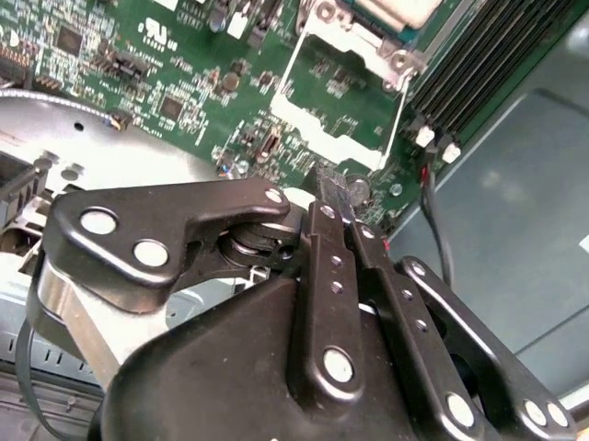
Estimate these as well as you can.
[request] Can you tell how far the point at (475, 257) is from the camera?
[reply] 7.2 in
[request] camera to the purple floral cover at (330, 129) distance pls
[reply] Purple floral cover not visible
